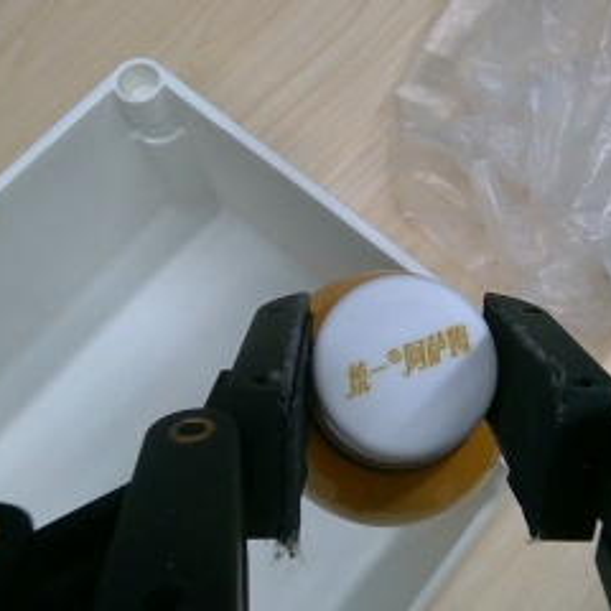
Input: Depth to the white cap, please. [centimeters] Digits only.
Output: 8.9
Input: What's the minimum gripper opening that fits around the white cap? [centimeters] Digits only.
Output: 3.0
